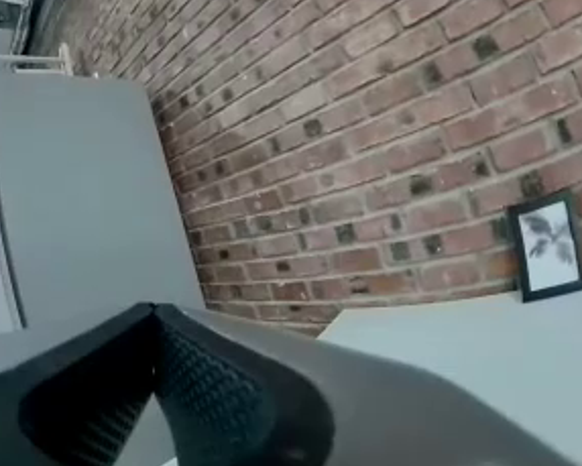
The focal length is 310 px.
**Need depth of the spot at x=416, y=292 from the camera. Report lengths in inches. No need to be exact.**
Roughly 27 in.

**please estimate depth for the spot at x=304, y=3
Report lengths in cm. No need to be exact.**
It's 59 cm away.

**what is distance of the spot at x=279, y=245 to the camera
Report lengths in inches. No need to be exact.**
The spot at x=279, y=245 sits about 32 in away.

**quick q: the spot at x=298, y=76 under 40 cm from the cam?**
no

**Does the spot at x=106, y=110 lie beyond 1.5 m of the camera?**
no

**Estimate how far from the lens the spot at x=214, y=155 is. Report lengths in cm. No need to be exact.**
It's 83 cm away.

